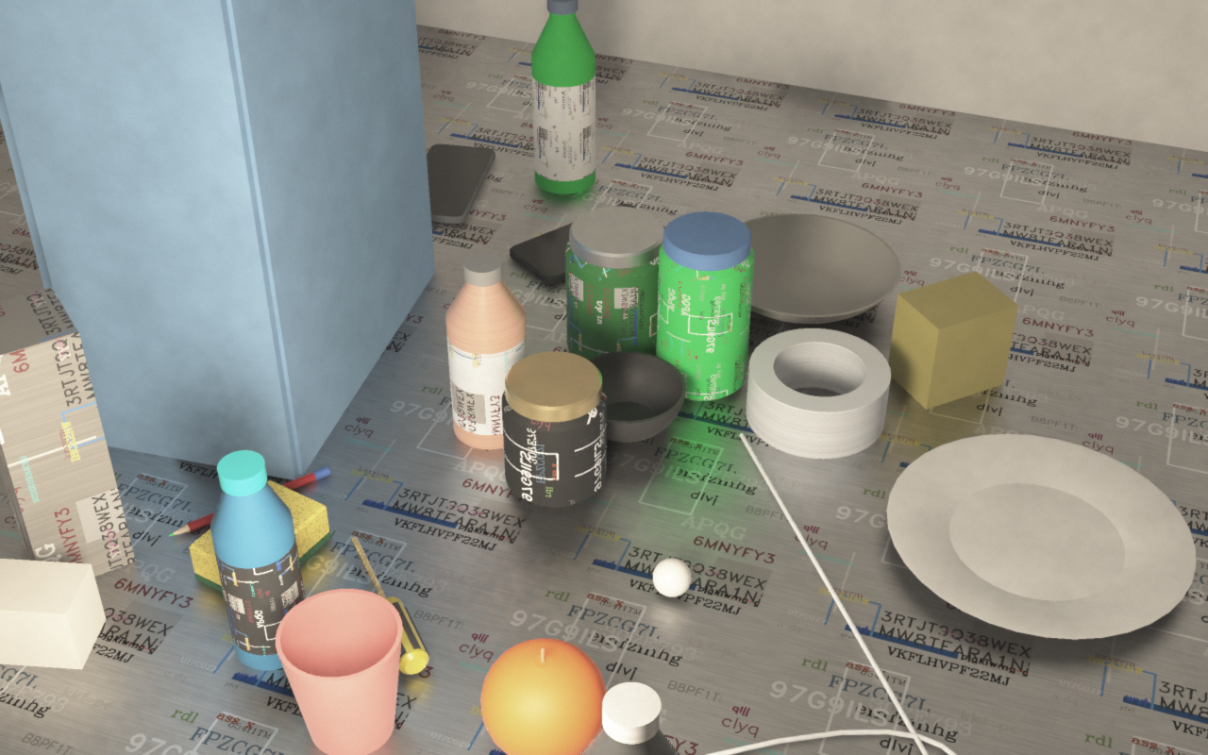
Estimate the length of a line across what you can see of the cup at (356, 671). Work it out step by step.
True span ≈ 7.0 cm
Edge pixels: (285, 671), (398, 671)
Span in the image = 398 − 285 = 113 px
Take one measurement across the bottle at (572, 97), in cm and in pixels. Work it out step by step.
True span ≈ 6.2 cm
Edge pixels: (532, 97), (595, 97)
Span in the image = 595 − 532 = 63 px
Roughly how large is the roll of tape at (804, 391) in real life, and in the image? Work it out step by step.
True span ≈ 11.2 cm
Edge pixels: (747, 384), (887, 402)
Span in the image = √((887 − 747)² + (402 − 384)²) = 141 px
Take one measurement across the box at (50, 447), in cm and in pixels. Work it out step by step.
True span ≈ 20.2 cm
Edge pixels: (14, 298), (79, 563)
Span in the image = √((79 − 14)² + (563 − 298)²) = 273 px
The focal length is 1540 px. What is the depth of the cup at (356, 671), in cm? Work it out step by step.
Depth = focal length × true span ÷ span in the image = 1540 × 7.0 ÷ 113 = 95.4 cm
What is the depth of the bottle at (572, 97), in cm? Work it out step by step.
Depth = focal length × true span ÷ span in the image = 1540 × 6.2 ÷ 63 = 151.6 cm
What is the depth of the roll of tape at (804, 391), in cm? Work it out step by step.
Depth = focal length × true span ÷ span in the image = 1540 × 11.2 ÷ 141 = 122.3 cm
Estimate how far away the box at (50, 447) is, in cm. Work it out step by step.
Depth = focal length × true span ÷ span in the image = 1540 × 20.2 ÷ 273 = 113.9 cm
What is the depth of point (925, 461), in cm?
122.1
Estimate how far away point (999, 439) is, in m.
1.24
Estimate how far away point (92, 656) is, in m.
1.07
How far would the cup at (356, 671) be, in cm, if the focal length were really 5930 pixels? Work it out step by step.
Depth = focal length × true span ÷ span in the image = 5930 × 7.0 ÷ 113 = 367.3 cm
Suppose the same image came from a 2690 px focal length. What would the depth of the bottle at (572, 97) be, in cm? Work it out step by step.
Depth = focal length × true span ÷ span in the image = 2690 × 6.2 ÷ 63 = 264.7 cm
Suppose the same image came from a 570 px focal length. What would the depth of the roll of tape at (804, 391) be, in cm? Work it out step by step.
Depth = focal length × true span ÷ span in the image = 570 × 11.2 ÷ 141 = 45.3 cm
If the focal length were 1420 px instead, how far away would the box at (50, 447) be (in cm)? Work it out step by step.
Depth = focal length × true span ÷ span in the image = 1420 × 20.2 ÷ 273 = 105.1 cm
